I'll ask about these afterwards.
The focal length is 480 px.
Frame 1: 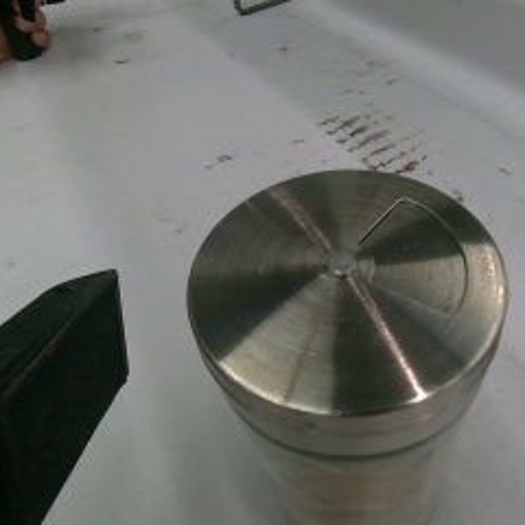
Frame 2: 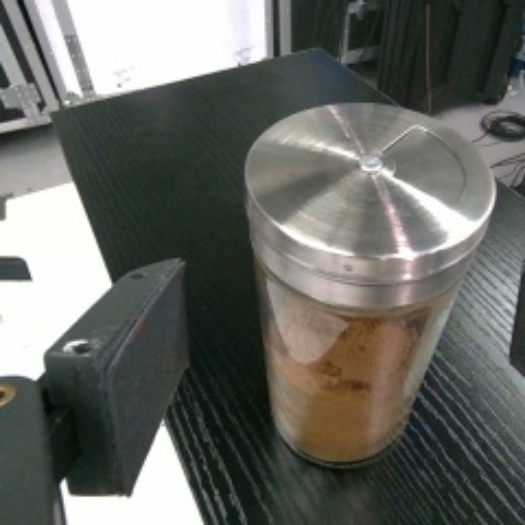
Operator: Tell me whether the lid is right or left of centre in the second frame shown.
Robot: right
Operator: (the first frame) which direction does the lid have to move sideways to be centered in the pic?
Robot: left
